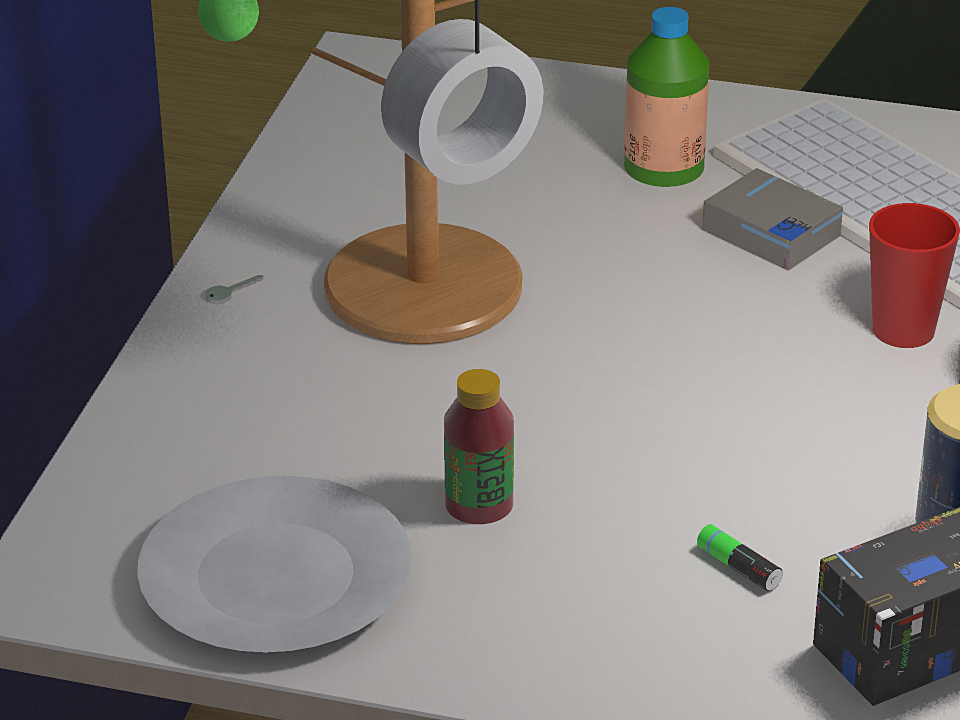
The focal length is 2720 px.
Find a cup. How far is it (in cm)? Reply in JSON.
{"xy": [909, 271], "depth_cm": 205.3}
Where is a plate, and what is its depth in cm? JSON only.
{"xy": [274, 564], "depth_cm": 189.1}
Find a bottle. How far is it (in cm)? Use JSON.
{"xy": [479, 451], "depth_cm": 189.4}
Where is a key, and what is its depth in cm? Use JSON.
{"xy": [227, 292], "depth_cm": 216.4}
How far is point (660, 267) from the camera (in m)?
2.197
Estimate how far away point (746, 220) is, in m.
2.200
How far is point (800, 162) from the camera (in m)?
2.295
